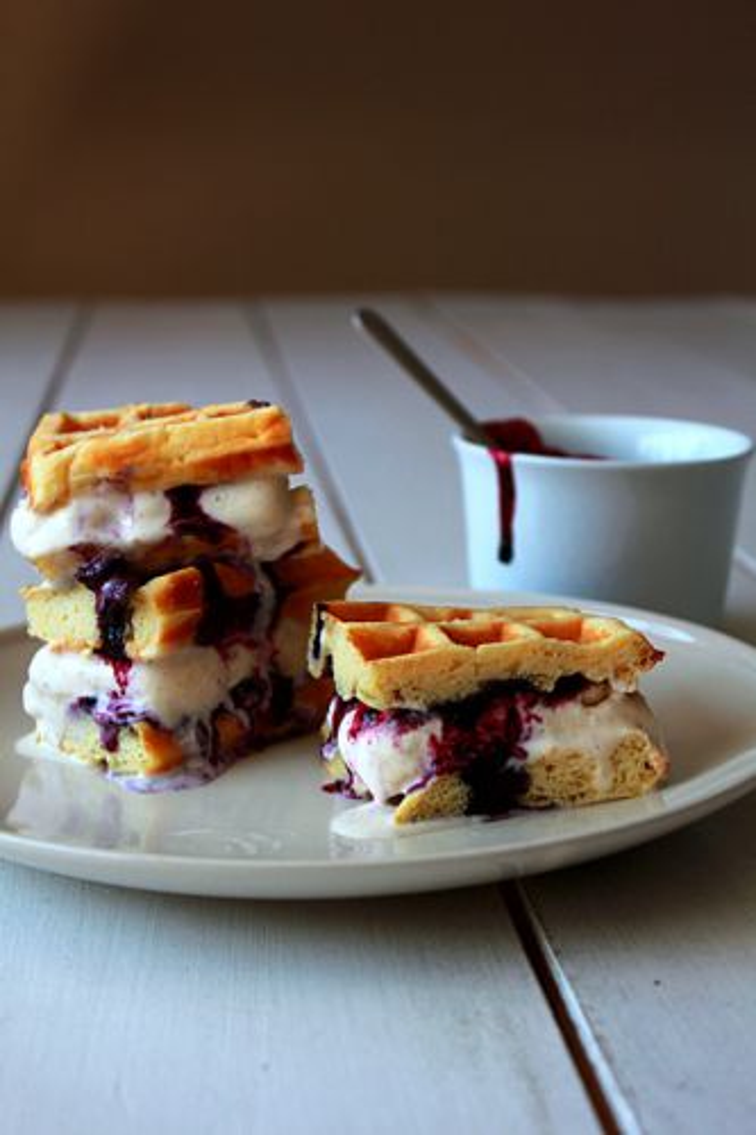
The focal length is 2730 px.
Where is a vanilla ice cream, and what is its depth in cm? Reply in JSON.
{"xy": [543, 734], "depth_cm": 71.5}
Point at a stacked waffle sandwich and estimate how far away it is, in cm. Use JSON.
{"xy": [171, 589], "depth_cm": 75.4}
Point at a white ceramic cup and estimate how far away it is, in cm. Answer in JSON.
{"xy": [614, 511], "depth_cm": 90.8}
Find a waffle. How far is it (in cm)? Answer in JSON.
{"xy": [468, 652], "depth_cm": 71.3}
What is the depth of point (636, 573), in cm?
91.6
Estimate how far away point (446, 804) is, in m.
0.708
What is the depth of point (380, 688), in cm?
70.8
